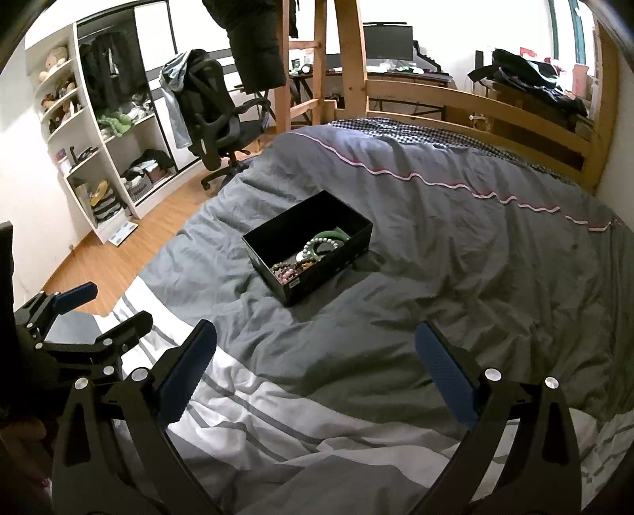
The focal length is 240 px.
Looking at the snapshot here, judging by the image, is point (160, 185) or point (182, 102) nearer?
point (182, 102)

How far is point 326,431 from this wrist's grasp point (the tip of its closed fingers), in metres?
0.192

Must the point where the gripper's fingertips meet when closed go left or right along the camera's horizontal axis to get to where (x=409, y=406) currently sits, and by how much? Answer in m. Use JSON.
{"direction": "right", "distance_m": 0.105}

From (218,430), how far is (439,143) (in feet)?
3.052

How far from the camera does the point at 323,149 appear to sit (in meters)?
0.543

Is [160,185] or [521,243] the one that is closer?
[521,243]

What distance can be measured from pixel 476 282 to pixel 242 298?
368 mm

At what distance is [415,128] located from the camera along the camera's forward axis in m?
0.808

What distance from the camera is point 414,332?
11.66 inches

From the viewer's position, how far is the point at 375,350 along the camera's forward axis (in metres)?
0.280

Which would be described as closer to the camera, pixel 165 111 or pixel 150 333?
pixel 150 333

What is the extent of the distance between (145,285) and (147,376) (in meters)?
0.366

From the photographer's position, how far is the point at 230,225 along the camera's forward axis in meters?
0.445

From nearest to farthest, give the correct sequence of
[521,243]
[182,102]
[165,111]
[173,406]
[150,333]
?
[173,406] → [150,333] → [521,243] → [182,102] → [165,111]

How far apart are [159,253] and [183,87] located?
1254 millimetres

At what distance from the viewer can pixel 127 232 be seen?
156.3cm

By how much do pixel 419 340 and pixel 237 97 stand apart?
238.5cm

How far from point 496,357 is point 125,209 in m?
2.473

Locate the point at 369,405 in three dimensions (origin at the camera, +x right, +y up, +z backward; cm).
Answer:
(6.0, -17.2, -24.3)

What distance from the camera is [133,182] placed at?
162.1 centimetres

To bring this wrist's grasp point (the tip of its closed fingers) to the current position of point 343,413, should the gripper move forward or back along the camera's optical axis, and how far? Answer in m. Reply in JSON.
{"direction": "forward", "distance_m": 0.113}

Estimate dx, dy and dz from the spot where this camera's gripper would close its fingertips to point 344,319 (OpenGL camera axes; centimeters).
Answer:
(3.5, -4.9, -19.8)

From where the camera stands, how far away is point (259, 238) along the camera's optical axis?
39.3cm

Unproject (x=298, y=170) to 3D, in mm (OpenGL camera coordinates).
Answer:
(-40, 178, -487)

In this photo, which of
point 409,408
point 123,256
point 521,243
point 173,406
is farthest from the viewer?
point 123,256

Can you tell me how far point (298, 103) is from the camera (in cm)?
176.9

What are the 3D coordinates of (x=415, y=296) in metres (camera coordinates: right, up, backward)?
(0.141, -0.057, -0.330)
